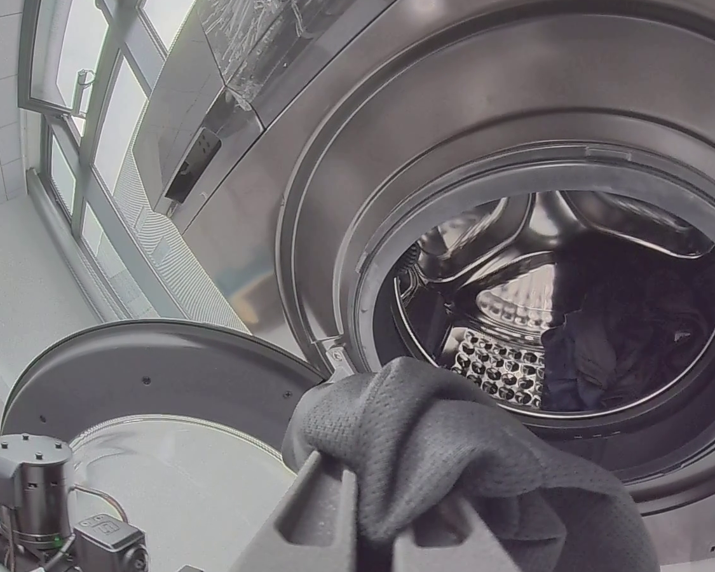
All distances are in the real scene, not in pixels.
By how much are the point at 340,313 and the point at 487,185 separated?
0.558 ft

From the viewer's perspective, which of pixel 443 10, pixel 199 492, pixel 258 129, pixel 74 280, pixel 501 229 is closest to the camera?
pixel 443 10

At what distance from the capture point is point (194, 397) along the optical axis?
0.276 meters

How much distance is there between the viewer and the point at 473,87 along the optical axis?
138mm

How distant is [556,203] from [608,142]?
30.6cm

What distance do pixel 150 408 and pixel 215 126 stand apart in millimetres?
251

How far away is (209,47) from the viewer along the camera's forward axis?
0.182m

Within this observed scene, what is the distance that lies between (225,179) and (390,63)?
0.168 m

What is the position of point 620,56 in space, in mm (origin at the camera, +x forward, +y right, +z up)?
(96, 114, 95)

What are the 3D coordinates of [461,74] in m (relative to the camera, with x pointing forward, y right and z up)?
(0.136, 0.051, 0.102)

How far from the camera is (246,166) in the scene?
0.232m

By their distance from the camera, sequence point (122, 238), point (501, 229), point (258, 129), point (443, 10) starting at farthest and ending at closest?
1. point (122, 238)
2. point (501, 229)
3. point (258, 129)
4. point (443, 10)

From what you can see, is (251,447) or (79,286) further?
(79,286)

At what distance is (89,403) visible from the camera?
25.0 cm

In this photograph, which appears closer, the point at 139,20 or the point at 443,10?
the point at 443,10

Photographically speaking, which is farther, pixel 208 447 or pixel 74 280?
pixel 74 280

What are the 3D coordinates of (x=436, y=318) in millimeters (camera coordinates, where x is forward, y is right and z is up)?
(530, 128, -54)

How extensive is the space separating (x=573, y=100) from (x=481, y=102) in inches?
1.77

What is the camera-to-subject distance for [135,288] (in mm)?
2663

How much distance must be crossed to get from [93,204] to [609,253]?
305.9 centimetres

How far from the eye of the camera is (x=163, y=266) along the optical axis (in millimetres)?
2191

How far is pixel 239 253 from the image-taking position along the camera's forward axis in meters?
0.303

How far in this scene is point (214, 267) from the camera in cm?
34.3
